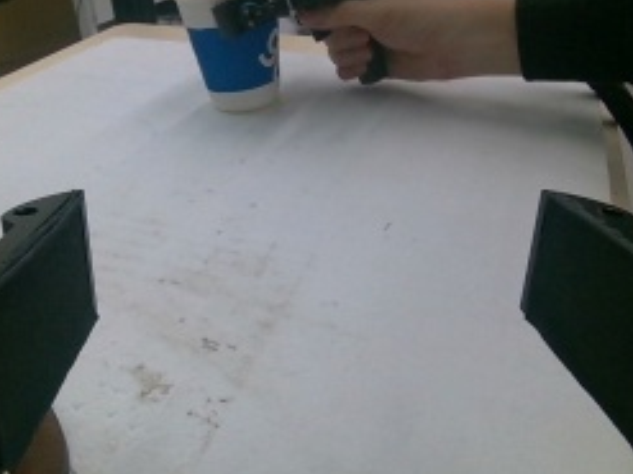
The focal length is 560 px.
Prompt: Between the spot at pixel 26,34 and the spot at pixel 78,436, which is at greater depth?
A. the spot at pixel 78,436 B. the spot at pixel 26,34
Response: B.

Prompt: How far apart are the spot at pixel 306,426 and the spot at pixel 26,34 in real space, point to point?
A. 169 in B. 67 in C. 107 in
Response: C.

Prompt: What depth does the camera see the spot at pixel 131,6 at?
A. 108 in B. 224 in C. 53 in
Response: C.

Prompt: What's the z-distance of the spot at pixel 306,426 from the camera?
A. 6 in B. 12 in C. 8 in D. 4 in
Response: C.

